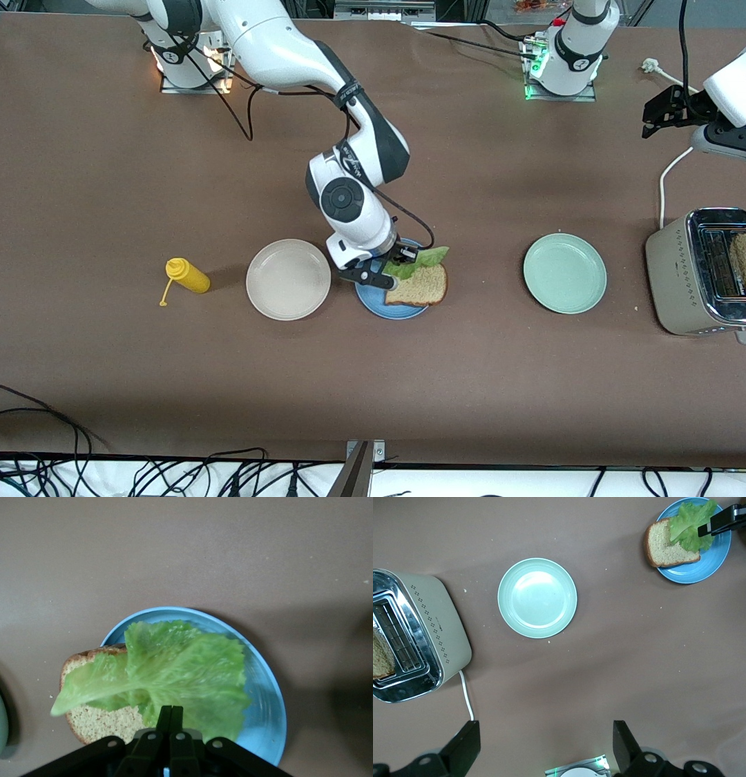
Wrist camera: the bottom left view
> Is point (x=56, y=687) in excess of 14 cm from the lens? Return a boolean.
True
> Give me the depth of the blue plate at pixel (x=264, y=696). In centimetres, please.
18.8 cm.
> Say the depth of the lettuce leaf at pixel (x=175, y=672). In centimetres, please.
16.4 cm.
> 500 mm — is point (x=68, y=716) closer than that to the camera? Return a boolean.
True
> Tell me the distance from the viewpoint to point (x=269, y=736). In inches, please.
7.6 in.
